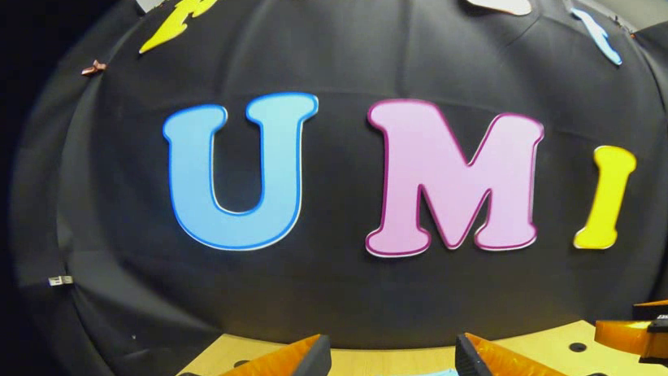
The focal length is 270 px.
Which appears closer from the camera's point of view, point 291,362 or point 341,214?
point 291,362

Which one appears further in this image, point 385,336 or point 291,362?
point 385,336

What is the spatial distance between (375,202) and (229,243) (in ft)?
0.974

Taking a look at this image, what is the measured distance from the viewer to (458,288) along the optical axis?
43.4 centimetres

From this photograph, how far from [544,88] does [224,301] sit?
34.97 inches

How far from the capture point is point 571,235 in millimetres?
378

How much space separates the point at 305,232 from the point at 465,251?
299 millimetres

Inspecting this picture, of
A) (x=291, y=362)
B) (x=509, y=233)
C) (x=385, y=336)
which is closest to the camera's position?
(x=291, y=362)

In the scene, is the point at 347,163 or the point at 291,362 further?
the point at 347,163

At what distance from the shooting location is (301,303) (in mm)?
493

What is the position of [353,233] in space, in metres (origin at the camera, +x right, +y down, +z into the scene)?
(0.033, 0.091, 0.451)

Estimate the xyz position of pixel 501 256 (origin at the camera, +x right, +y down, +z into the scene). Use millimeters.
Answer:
(321, 147, 412)

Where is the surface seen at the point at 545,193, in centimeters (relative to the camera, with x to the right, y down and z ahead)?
(40.8, -0.4, 38.6)

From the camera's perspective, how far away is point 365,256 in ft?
1.486

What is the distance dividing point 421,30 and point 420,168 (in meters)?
0.330

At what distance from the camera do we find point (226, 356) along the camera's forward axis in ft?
1.565

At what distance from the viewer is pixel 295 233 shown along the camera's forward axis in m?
0.463

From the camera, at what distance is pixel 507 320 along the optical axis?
0.431 metres

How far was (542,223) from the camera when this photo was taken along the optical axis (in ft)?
1.280

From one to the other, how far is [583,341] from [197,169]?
3.388ft

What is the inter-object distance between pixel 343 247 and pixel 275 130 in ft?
0.871

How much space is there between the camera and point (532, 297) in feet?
1.353

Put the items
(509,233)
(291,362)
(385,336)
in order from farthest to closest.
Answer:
(385,336)
(509,233)
(291,362)
